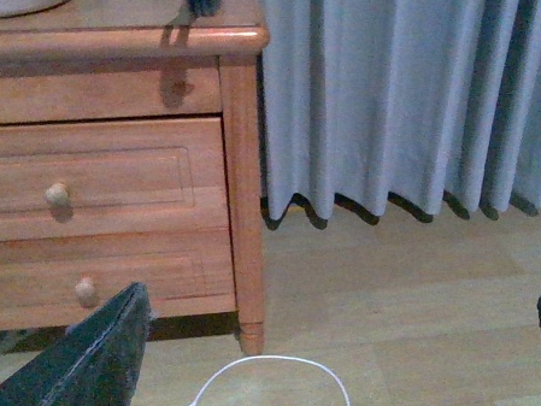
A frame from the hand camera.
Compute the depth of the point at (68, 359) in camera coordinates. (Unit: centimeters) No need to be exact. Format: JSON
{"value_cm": 8}
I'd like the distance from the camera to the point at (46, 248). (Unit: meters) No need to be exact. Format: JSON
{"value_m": 0.61}
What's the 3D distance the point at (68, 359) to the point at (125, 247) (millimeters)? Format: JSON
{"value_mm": 556}
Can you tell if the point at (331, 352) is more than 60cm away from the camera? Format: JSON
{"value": true}
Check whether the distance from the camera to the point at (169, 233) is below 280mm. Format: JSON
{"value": false}
